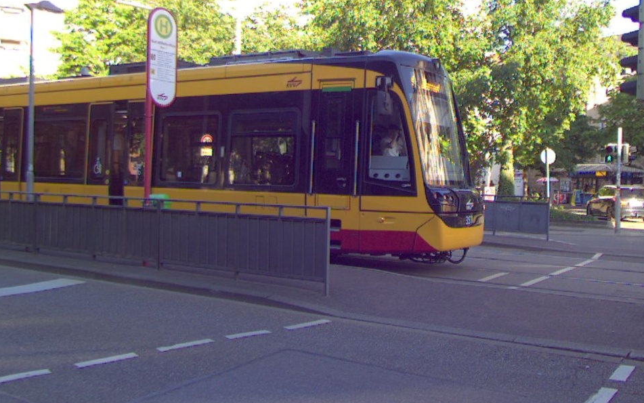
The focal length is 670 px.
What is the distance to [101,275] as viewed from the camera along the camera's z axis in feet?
29.8

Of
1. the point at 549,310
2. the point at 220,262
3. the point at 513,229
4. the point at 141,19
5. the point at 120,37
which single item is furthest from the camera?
the point at 120,37

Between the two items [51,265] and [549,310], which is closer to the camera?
[549,310]

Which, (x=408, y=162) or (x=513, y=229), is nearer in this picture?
(x=408, y=162)

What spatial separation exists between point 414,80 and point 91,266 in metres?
5.51

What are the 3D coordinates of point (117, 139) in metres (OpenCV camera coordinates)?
(-4.21, -1.22, 14.04)

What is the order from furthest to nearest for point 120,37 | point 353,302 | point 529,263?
point 120,37 → point 529,263 → point 353,302

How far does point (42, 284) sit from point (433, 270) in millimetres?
5346

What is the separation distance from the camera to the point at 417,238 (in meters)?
9.89

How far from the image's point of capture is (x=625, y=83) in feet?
23.1

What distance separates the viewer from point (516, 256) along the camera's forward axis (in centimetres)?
1191

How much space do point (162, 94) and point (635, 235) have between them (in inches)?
514

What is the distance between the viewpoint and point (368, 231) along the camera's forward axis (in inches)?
400

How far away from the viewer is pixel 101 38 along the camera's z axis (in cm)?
3921

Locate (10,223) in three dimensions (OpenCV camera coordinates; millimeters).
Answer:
(-5136, 339, 11360)

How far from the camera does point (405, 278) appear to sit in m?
8.77

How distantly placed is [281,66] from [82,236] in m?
3.99

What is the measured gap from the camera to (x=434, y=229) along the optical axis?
32.2ft

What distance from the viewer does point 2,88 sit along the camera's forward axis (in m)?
15.2

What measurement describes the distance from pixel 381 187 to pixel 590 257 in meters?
4.70

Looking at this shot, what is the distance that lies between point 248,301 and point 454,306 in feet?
7.51

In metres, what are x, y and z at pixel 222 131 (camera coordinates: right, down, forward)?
(-1.68, -1.15, 11.46)

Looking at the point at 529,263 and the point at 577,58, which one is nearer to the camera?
the point at 529,263
